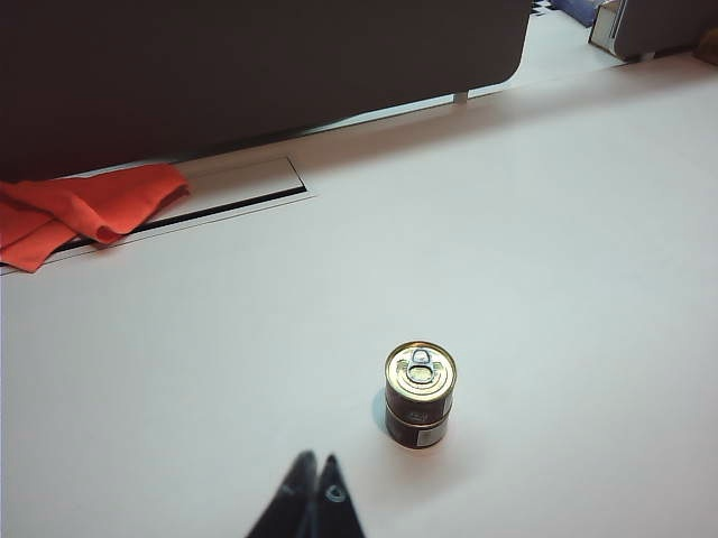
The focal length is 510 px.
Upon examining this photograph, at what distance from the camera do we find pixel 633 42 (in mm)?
904

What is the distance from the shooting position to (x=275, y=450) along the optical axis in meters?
0.415

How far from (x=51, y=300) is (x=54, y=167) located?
0.677ft

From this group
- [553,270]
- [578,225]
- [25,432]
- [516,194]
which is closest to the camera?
[25,432]

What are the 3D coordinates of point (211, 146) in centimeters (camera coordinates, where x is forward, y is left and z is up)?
(75.1, 23.1, 18.3)

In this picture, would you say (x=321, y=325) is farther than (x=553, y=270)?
No

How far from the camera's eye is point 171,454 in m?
0.413

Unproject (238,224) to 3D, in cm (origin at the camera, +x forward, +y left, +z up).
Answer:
(62.2, 15.9, 5.6)

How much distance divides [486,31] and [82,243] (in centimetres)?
62.5

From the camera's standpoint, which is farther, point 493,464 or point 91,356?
point 91,356

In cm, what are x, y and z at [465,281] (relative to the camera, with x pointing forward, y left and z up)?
(55.0, -10.4, -1.2)

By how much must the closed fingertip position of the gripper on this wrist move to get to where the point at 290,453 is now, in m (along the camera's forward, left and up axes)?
(0.317, 0.054, -0.110)

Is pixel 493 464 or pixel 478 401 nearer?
pixel 493 464

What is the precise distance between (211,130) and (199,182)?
0.239ft

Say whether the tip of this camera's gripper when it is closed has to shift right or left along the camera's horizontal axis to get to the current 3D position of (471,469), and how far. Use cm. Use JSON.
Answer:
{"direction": "right", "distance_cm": 9.0}

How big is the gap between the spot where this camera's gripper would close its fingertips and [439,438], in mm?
338

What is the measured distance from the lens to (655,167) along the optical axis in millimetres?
704

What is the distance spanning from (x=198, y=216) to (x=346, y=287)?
0.225 metres

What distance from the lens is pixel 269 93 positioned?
690mm

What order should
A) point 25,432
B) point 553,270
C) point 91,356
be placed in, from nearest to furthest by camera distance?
point 25,432 < point 91,356 < point 553,270

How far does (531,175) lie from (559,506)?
44.4 cm

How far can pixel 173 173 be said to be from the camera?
0.664 m

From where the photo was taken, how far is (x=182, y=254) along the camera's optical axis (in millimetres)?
584

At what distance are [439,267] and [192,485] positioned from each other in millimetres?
323

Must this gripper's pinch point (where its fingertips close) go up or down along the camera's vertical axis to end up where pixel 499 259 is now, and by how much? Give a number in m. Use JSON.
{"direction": "up", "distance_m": 0.050}

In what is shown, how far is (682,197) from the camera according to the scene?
65.4 centimetres

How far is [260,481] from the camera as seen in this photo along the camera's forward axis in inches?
15.59
